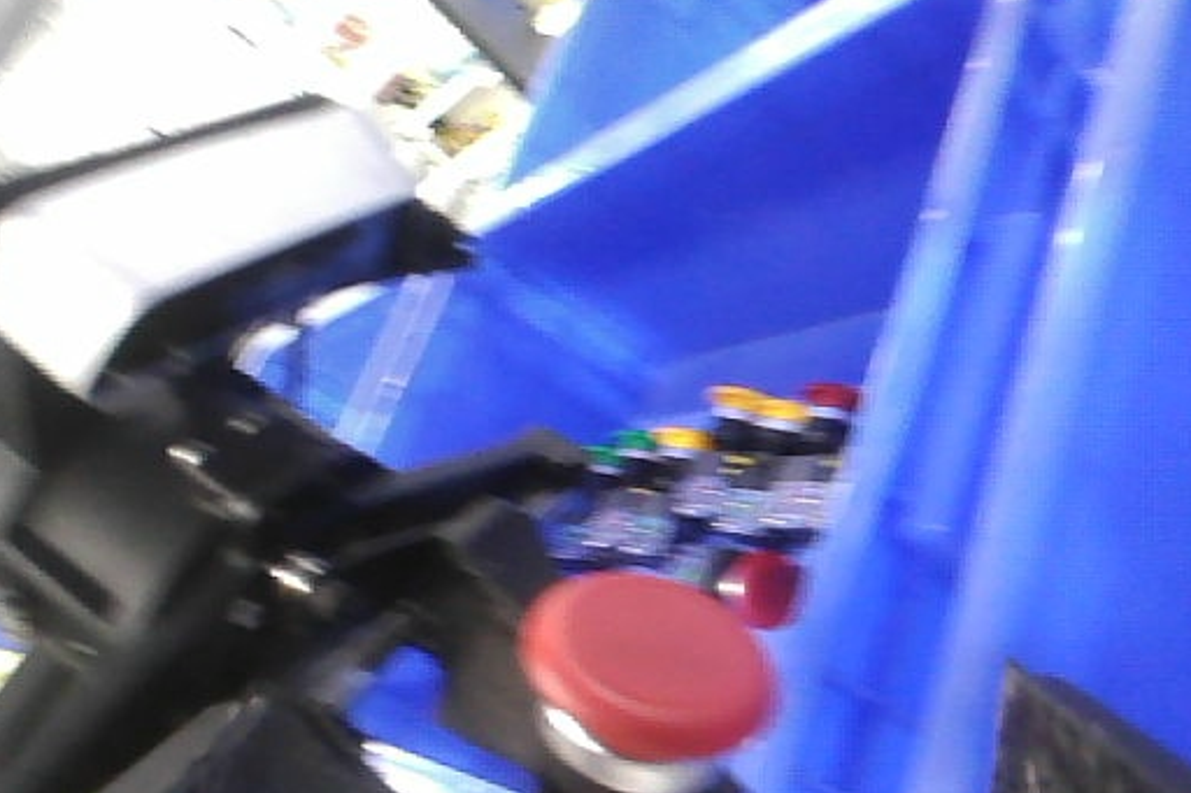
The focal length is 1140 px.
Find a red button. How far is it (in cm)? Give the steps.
Location: (636, 654)
Edges: (550, 590), (746, 736)
Size in pixels = √((746 - 550)² + (736 - 590)²) = 244 px
True size ≈ 3.5 cm
Depth = focal length · true size / size in pixels = 1140 · 3.5 / 244 = 16.4 cm
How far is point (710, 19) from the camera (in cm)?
78.9
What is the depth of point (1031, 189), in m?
0.324
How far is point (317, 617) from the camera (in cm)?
20.0
